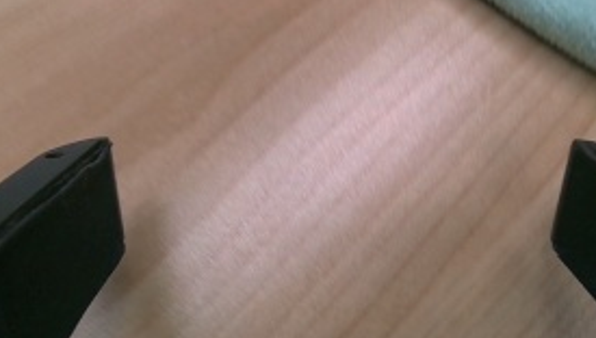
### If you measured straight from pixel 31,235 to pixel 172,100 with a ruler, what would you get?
0.061 metres or so.

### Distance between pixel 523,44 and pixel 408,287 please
Close to 0.075 metres.

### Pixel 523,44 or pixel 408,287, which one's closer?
Going with pixel 408,287.

